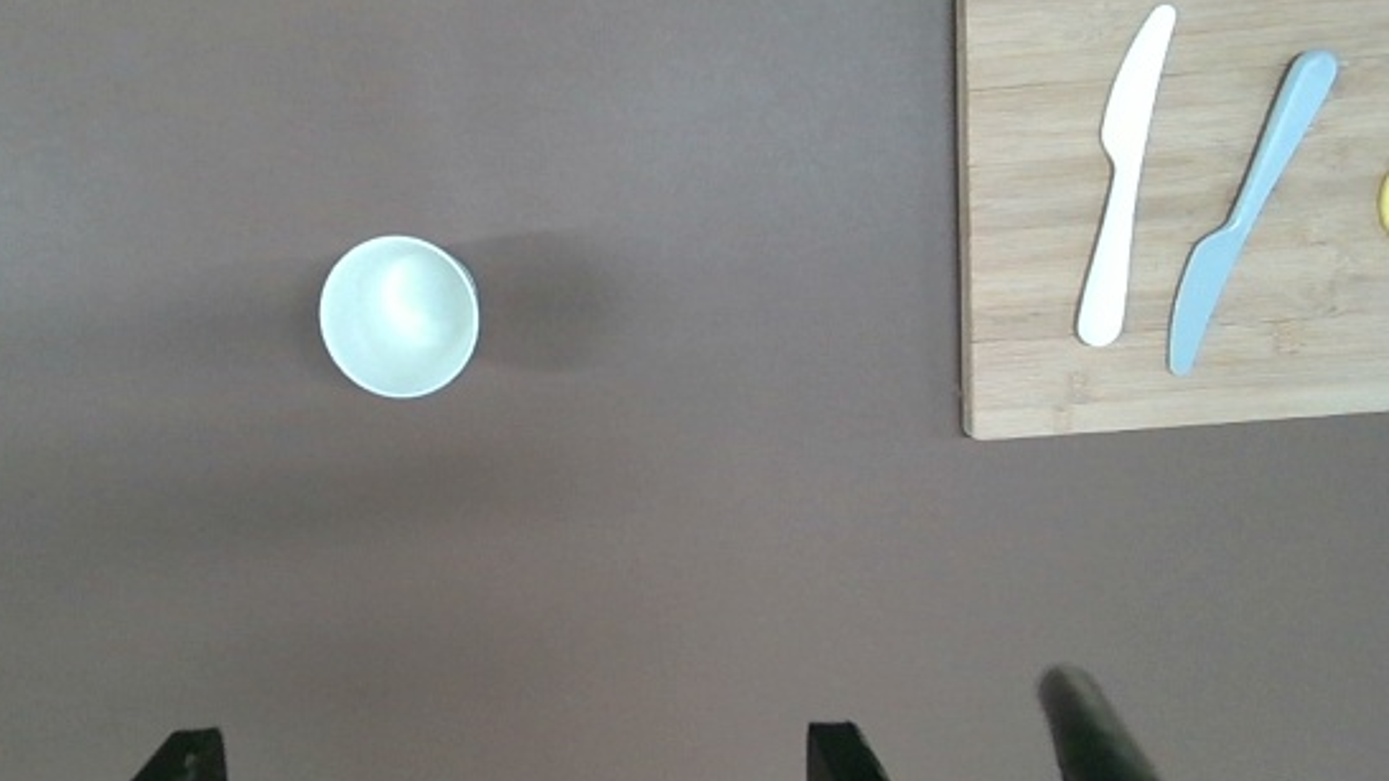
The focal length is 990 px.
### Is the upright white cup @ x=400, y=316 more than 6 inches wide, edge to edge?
nope

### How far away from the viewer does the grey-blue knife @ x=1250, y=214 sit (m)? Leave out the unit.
0.510

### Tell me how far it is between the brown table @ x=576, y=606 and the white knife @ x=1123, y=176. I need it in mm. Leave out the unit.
378

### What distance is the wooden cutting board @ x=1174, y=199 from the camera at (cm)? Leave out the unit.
51.2

